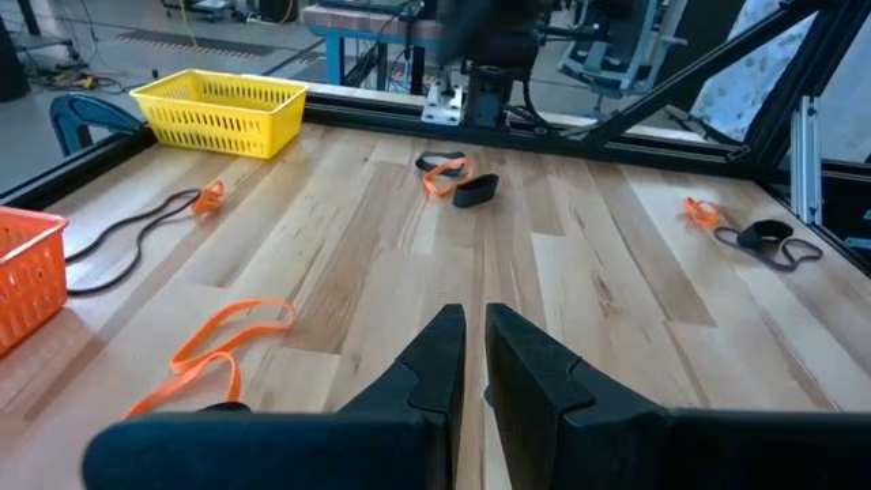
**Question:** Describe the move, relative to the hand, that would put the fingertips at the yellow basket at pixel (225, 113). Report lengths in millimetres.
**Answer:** 226 millimeters to the left; 33 millimeters up; 364 millimeters forward.

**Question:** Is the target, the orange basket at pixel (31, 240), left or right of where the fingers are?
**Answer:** Left.

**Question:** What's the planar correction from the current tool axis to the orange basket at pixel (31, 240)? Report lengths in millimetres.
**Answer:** 234 millimeters to the left; 22 millimeters down.

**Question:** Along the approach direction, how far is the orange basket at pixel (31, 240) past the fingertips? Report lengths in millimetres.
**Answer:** Around 129 millimeters.

